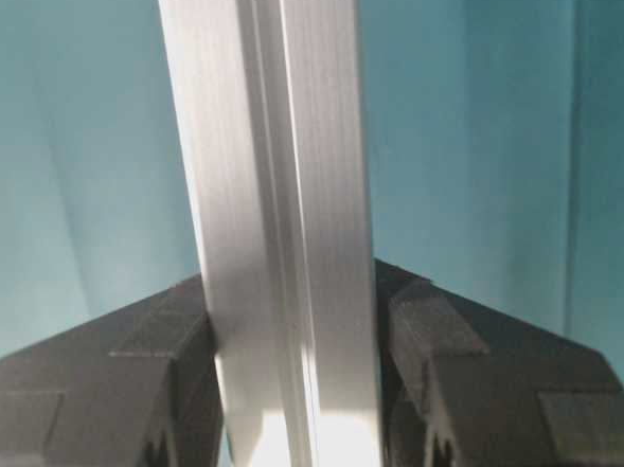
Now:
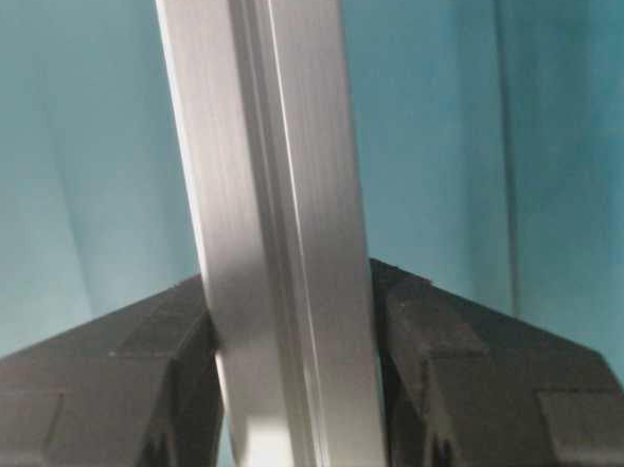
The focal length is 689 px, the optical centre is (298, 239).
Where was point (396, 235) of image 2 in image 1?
[435, 234]
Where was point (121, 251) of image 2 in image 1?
[123, 246]
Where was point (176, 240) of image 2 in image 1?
[185, 235]
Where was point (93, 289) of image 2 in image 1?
[92, 287]
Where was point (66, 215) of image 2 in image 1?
[61, 204]
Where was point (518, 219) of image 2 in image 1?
[576, 219]
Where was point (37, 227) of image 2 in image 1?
[29, 217]
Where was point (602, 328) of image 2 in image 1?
out of view
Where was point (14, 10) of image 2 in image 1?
out of view
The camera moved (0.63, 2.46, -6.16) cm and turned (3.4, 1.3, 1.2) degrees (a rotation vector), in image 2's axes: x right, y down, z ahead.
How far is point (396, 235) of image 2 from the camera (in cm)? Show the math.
Same point in image 1: (435, 234)
Lens distortion: small
Corrected for the turn = (435, 234) rotated by (-3.4, -1.3, -1.2) degrees = (419, 272)
Shift in y = 272 - 235 = 37 px
Pixels from centre = 272 - 239 = 33 px
Depth = (focal length * move down - pixels from centre * move ahead) / shift = (689 * 2.46 - 33 * (-6.16)) / 37 = (1694.94 - (-203.28)) / 37 = 1898.22 / 37 = 51.3 cm
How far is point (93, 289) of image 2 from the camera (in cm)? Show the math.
Same point in image 1: (92, 287)
Lens distortion: small
Corrected for the turn = (92, 287) rotated by (-3.4, -1.3, -1.2) degrees = (75, 333)
Shift in y = 333 - 289 = 44 px
Pixels from centre = 333 - 239 = 94 px
Depth = (focal length * move down - pixels from centre * move ahead) / shift = (689 * 2.46 - 94 * (-6.16)) / 44 = (1694.94 - (-579.04)) / 44 = 2273.98 / 44 = 51.7 cm
